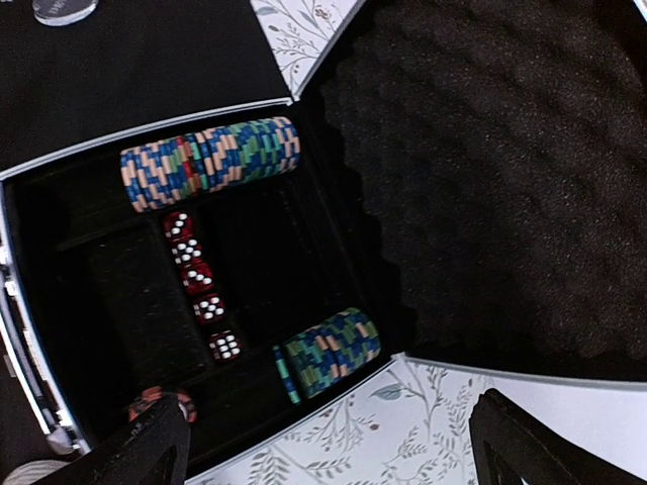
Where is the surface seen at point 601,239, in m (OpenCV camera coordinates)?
(0.098, 0.000, 0.096)

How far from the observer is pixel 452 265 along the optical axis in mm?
176

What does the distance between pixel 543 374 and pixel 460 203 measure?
9.0 centimetres

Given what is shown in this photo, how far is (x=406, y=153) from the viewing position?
173 millimetres

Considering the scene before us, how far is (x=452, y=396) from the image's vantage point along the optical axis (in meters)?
0.294

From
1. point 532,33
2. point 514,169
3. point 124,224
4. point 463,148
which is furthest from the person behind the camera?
point 124,224

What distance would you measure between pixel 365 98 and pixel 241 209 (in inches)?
4.27

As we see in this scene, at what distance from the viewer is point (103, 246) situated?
17.4 cm

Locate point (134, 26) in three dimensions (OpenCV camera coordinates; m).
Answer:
(-0.153, -0.172, 0.211)

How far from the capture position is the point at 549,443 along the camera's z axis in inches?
2.29

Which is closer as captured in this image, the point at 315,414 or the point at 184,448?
the point at 184,448

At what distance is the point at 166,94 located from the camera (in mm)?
217

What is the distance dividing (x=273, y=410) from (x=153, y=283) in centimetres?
10.6

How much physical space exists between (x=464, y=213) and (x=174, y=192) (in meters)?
0.154

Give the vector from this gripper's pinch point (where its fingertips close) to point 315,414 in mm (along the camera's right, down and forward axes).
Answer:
(-7, 55, 102)

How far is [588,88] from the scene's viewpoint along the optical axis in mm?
84

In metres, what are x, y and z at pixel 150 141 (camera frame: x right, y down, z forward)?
(-0.105, -0.060, 0.183)

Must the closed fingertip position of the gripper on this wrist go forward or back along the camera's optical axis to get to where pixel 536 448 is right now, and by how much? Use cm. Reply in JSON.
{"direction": "back", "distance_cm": 3.3}

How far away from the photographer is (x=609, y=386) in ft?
0.318

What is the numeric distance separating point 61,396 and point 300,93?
23.2 centimetres

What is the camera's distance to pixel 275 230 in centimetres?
23.7

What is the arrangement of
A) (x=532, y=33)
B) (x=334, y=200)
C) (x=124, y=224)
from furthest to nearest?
(x=334, y=200) → (x=124, y=224) → (x=532, y=33)

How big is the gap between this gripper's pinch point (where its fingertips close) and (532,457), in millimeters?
58

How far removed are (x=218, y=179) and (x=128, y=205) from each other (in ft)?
0.189

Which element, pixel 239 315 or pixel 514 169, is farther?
pixel 239 315

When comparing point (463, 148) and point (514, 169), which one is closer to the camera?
point (514, 169)

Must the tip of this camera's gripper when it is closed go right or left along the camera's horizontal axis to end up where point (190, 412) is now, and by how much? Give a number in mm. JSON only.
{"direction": "left", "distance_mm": 79}
